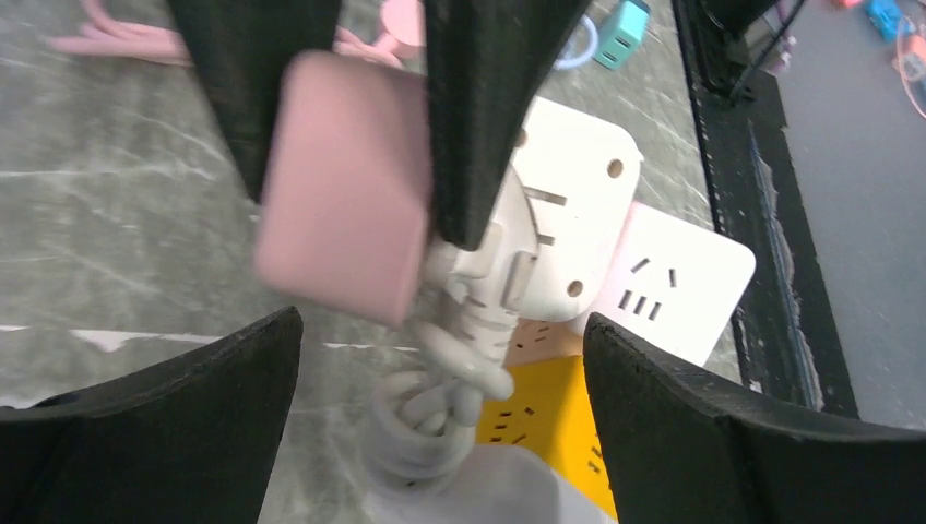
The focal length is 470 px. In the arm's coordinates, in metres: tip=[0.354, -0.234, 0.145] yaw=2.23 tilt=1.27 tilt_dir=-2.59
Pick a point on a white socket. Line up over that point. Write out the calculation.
White socket: at (573, 207)
Where the gripper would land: (442, 320)
Gap right in the image ≈ 0.032 m
Gap up in the image ≈ 0.032 m
Image right, in the arm's axes = (cos(yaw), sin(yaw)) = (cos(2.23), sin(2.23)) = (-0.612, 0.790)
Image up, in the arm's axes = (-sin(yaw), cos(yaw)) = (-0.790, -0.612)
Move = gap right × image right + gap up × image up = 0.032 × (-0.612, 0.790) + 0.032 × (-0.790, -0.612) = (-0.045, 0.006) m
Target = tip + move = (0.354, -0.234) + (-0.045, 0.006) = (0.309, -0.228) m
Length of the move = √((-0.045)² + 0.006²) = 0.045 m
Lined up already (within 0.02 m)? 0.045 ≥ 0.02, so no
